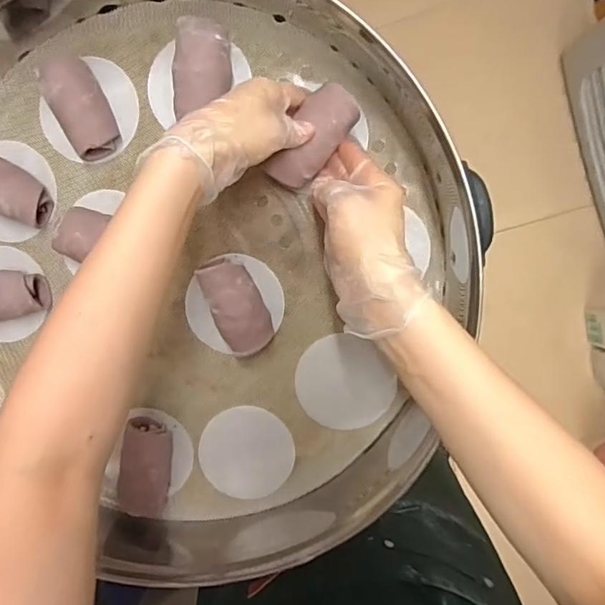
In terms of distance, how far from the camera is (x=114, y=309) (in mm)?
281

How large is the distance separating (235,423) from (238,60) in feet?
1.14

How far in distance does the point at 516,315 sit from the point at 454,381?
1198 millimetres

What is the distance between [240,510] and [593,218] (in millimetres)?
1192

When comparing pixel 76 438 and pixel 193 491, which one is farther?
pixel 193 491

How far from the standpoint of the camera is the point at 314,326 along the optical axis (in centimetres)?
48.0

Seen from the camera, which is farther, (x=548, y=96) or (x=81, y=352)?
(x=548, y=96)

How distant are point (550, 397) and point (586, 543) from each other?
1.17 m

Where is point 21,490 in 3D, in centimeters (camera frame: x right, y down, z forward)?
(-14.9, 9.9, 24.3)

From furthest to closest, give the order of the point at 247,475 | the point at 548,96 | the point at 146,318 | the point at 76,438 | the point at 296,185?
the point at 548,96 > the point at 247,475 > the point at 296,185 > the point at 146,318 > the point at 76,438

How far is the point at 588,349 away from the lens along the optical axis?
1316mm

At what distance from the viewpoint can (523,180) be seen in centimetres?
135.8

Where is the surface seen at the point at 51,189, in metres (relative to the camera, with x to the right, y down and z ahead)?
(-0.249, -0.111, 0.455)

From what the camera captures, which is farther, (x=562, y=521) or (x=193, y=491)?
(x=193, y=491)

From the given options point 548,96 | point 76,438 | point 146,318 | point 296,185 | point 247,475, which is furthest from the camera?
point 548,96

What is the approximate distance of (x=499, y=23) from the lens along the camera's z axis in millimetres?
1285

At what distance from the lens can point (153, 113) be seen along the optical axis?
17.54 inches

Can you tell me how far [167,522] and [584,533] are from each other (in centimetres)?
38.1

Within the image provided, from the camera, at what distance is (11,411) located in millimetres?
252

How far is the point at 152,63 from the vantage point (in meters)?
0.44

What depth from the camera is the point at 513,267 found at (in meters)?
1.41

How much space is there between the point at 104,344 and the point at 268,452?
0.26 m

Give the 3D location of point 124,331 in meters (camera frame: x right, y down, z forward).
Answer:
(-0.110, 0.018, 0.288)
